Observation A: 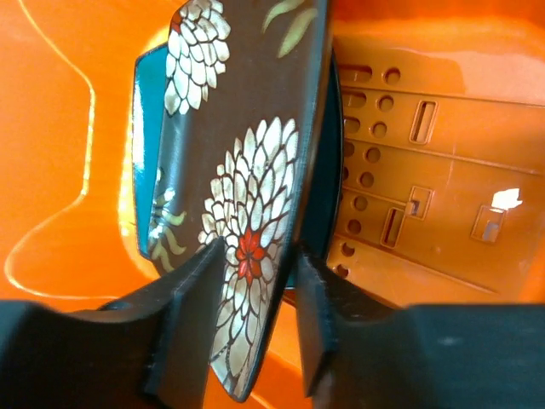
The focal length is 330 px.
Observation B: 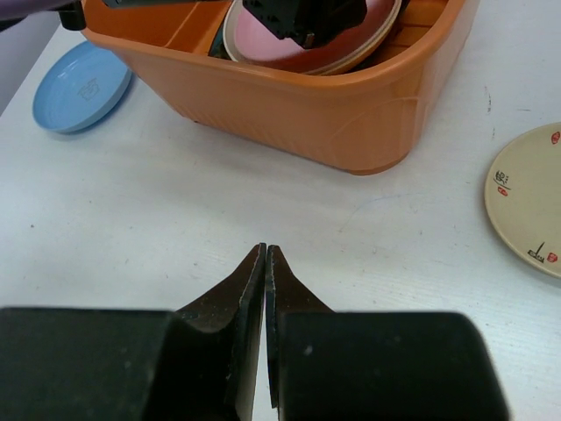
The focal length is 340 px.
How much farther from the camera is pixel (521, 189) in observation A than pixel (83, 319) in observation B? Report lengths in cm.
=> 12.9 cm
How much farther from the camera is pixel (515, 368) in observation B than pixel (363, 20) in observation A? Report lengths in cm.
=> 6.9 cm
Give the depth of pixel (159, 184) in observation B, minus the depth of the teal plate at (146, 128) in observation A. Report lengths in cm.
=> 19.4 cm
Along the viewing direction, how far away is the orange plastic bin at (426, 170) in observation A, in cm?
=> 18.8 cm
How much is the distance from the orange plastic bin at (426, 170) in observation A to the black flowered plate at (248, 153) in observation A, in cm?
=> 10.1 cm
